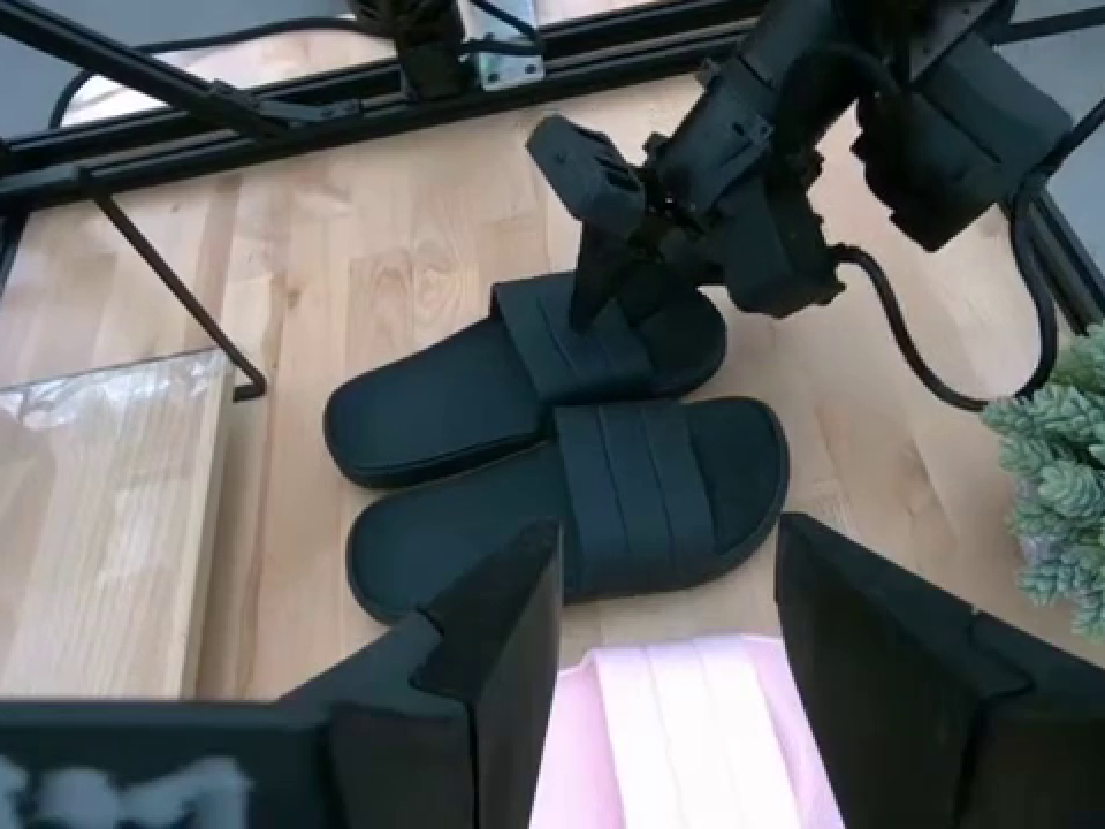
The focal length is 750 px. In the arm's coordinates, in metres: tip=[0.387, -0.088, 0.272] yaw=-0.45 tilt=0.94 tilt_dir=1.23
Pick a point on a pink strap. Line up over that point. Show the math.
Pink strap: pixel (666, 705)
Where the gripper would land: (700, 765)
Gap right in the picture ≈ -0.012 m
Gap up in the picture ≈ 0.023 m
Picture right, in the arm's axes = (cos(yaw), sin(yaw)) = (cos(-0.45), sin(-0.45)) = (0.900, -0.435)
Picture up, in the arm's axes = (-sin(yaw), cos(yaw)) = (0.435, 0.900)
Move = gap right × picture right + gap up × picture up = -0.012 × (0.900, -0.435) + 0.023 × (0.435, 0.900) = (-0.001, 0.026) m
Target = tip + move = (0.387, -0.088) + (-0.001, 0.026) = (0.386, -0.062) m
Length of the move = √((-0.001)² + 0.026²) = 0.026 m
Lined up before moving (within 0.02 m)? 0.026 ≥ 0.02, so no
